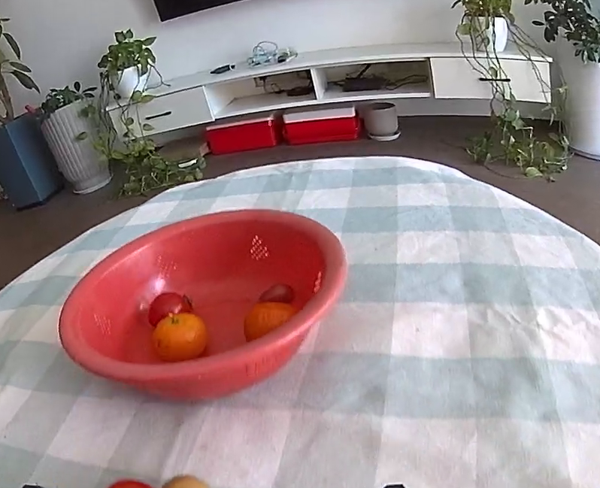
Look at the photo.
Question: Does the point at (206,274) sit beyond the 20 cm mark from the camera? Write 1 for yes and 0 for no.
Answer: 1

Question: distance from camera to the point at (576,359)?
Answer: 25.8 cm.

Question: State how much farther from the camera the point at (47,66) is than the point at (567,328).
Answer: 194.7 cm.

